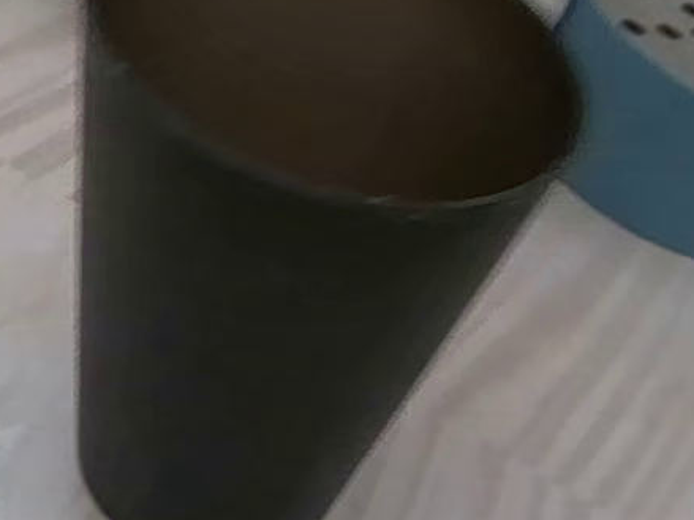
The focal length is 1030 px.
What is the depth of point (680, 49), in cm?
32.0
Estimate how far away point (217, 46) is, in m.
0.193
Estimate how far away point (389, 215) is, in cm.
14.8
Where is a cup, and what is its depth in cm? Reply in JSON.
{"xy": [279, 226], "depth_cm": 15.2}
